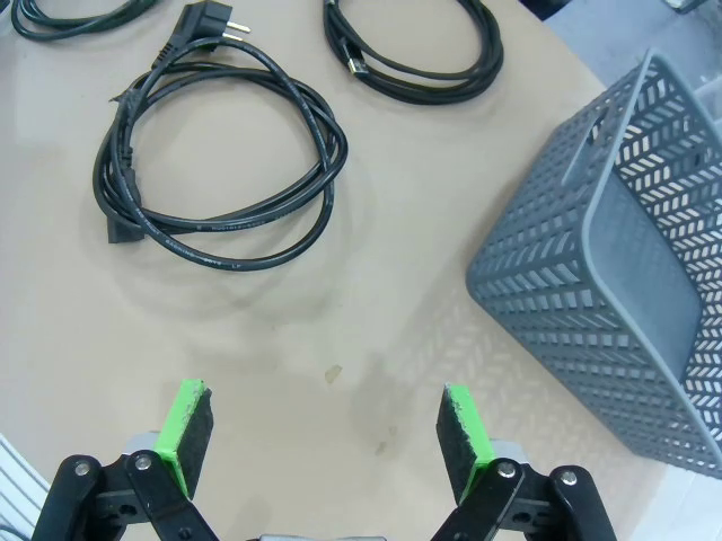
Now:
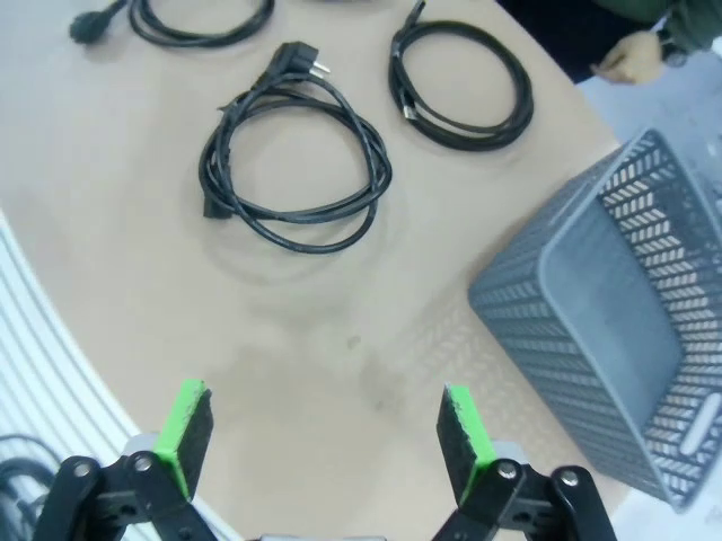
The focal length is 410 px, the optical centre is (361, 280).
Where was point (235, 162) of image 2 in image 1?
[140, 164]
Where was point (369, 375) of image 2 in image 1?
[361, 412]
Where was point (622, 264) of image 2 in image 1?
[629, 215]
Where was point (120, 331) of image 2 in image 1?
[41, 409]
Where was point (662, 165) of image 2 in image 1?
[669, 96]
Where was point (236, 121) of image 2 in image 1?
[135, 111]
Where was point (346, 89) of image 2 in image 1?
[273, 49]
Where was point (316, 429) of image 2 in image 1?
[307, 491]
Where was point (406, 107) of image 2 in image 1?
[352, 60]
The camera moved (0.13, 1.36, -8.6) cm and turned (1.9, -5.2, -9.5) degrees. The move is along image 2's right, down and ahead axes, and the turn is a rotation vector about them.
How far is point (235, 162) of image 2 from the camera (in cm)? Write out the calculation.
Match in image 1: (140, 164)
Lens distortion: too large to triangulate
Depth ≈ 33.3 cm
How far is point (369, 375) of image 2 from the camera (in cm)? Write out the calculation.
Match in image 1: (361, 412)
Lens distortion: small
With the camera's turn undone = (361, 412) rotated by (-1.9, 5.2, 9.5) degrees = (375, 429)
Disparity in y = 429 − 375 = 54 px
Pixels from centre = 429 − 280 = 149 px
Depth = (focal length × move down − pixels from centre × move ahead) ÷ disparity = (410 × 1.36 − 149 × (-8.6)) ÷ 54 = (557.6 − (-1281.4)) ÷ 54 = 1839 ÷ 54 = 34.1 cm
